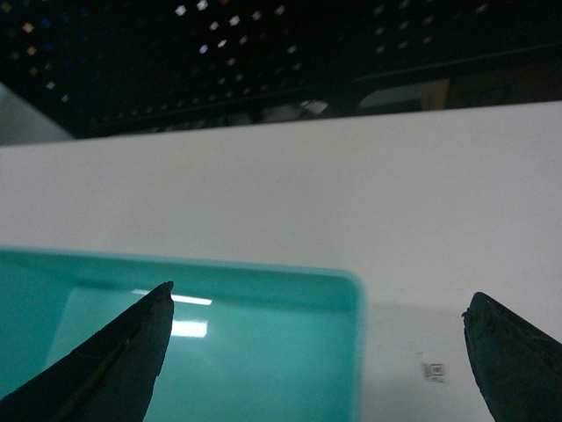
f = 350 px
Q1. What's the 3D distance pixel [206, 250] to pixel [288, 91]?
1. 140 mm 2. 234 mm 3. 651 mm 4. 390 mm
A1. 4. 390 mm

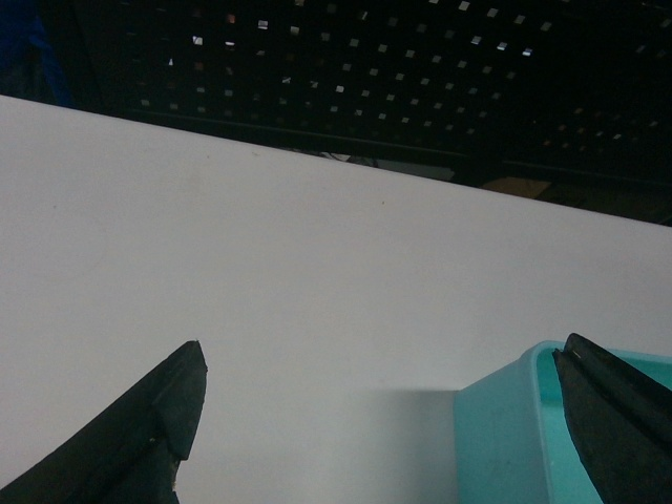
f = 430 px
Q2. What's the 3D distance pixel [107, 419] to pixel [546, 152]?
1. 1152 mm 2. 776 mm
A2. 2. 776 mm

